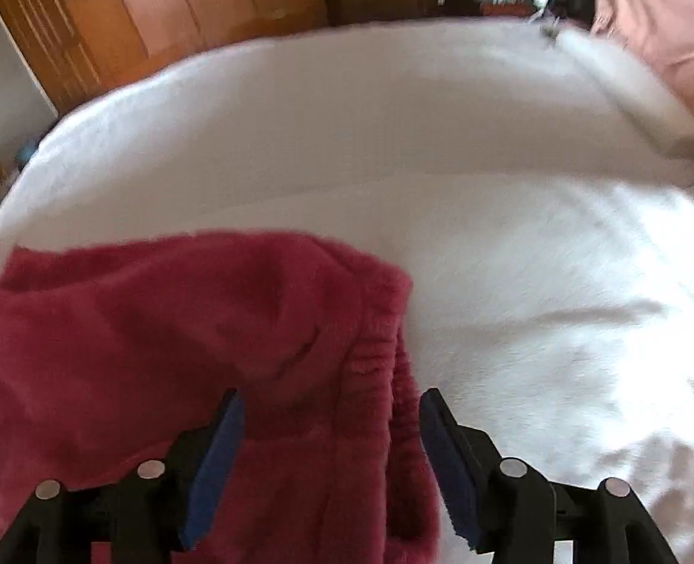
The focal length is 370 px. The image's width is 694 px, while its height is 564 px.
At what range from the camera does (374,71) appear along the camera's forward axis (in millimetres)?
701

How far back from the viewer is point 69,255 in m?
0.175

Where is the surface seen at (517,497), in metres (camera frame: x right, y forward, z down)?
(0.036, 0.062, 0.044)

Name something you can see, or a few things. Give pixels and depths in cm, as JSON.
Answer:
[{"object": "pants", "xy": [164, 367], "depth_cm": 13.3}]

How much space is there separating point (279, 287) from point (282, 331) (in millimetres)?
16

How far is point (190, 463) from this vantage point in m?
0.072

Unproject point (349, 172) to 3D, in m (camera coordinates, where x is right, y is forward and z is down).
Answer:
(0.004, 0.496, -0.150)

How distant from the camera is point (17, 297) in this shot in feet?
0.521

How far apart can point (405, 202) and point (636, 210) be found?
7.62 inches

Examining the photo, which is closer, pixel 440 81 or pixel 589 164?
pixel 589 164

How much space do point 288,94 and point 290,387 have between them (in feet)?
2.291

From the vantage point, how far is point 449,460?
8.4 centimetres

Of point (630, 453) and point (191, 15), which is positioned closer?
point (630, 453)

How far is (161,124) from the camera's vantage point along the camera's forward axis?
705 millimetres

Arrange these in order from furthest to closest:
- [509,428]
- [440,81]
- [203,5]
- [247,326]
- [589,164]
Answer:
[203,5]
[440,81]
[589,164]
[509,428]
[247,326]

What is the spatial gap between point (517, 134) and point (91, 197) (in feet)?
2.494

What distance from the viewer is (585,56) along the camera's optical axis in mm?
643

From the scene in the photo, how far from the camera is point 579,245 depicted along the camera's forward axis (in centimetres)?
21.6
